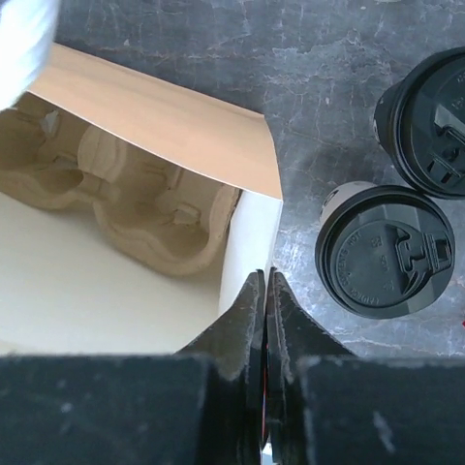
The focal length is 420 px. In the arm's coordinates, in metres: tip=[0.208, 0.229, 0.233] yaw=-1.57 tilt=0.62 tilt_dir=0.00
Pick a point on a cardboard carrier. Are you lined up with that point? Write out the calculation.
Cardboard carrier: at (72, 220)
Going straight down, the gripper lands at: (270, 184)
Offset right in the picture ≈ -0.143 m
Offset up in the picture ≈ -0.015 m
Picture right, in the arm's axes = (cos(yaw), sin(yaw)) = (cos(-1.57), sin(-1.57)) = (0.001, -1.000)
Picture up, in the arm's axes = (-sin(yaw), cos(yaw)) = (1.000, 0.001)
Move = offset right * picture right + offset up * picture up = -0.143 * (0.001, -1.000) + (-0.015) * (1.000, 0.001) = (-0.015, 0.143) m
Goal = tip + move = (0.208, 0.229) + (-0.015, 0.143) = (0.193, 0.372) m
Length of the move = sqrt((-0.015)^2 + 0.143^2) = 0.144 m
Lined up (within 0.02 m)? 0.144 >= 0.02, so no
